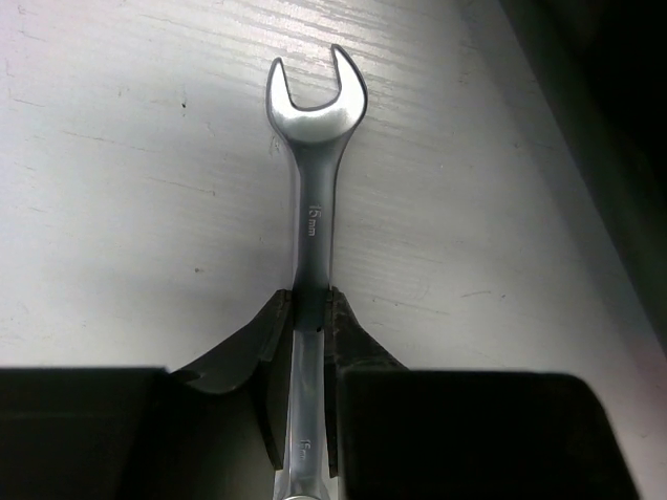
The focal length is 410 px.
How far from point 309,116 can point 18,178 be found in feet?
0.311

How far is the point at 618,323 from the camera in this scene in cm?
15.2

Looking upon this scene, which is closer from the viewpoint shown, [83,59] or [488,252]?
[83,59]

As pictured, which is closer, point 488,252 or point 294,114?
point 294,114

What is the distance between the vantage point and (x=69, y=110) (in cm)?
12.2

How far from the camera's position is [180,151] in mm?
127

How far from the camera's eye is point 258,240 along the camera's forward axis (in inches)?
5.39

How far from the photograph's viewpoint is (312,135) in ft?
0.395

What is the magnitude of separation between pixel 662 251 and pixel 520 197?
51 mm

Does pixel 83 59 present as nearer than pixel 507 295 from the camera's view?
Yes

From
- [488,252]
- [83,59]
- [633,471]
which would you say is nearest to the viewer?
[83,59]

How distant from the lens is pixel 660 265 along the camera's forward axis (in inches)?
5.51

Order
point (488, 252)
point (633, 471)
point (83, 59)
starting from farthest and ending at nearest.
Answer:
point (633, 471) > point (488, 252) > point (83, 59)

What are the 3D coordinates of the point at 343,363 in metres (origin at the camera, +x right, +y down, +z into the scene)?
(0.002, 0.023, 0.082)

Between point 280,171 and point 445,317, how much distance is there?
0.253ft

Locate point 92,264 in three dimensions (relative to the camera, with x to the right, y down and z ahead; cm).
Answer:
(-8.2, 0.5, 13.8)

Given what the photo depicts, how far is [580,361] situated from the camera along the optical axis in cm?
15.6

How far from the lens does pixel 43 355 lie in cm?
14.9

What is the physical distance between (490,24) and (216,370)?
11.7 centimetres

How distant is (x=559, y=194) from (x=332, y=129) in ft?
0.253

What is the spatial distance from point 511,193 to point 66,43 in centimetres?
14.2

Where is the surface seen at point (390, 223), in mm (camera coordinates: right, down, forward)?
(19, -9, 136)

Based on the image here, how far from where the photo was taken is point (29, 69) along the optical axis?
0.386ft
